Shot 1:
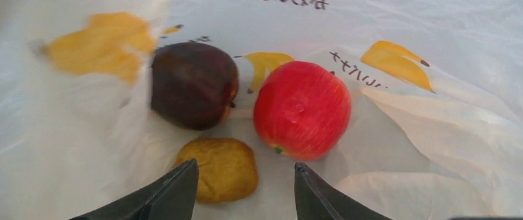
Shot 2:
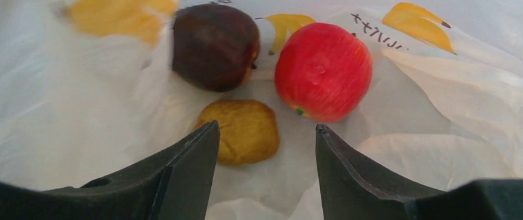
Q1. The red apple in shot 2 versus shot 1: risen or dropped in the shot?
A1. risen

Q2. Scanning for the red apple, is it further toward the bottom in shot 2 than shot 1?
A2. no

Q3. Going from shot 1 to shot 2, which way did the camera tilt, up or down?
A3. down

